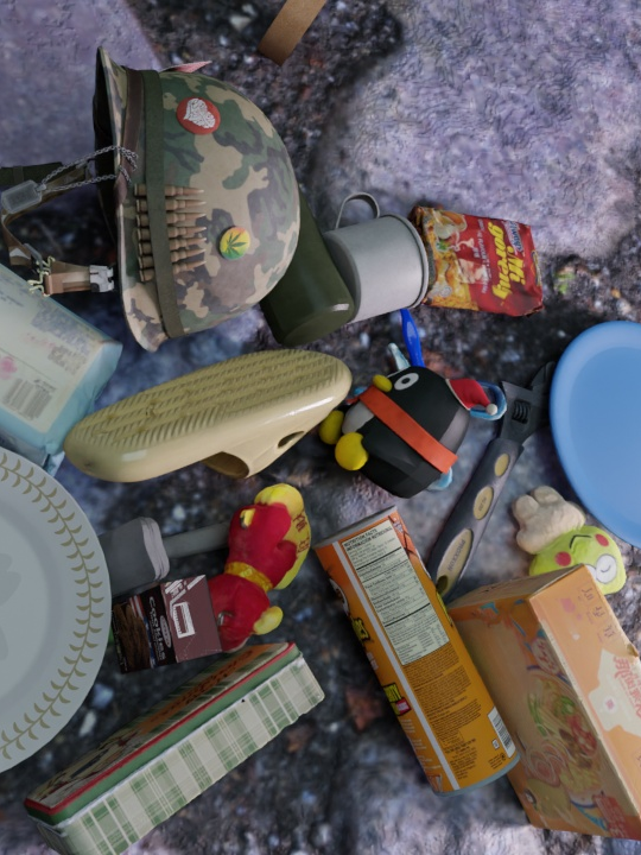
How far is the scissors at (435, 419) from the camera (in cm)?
94.7
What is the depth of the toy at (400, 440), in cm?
88.9
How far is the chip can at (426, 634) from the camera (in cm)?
86.0
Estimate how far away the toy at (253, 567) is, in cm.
82.4
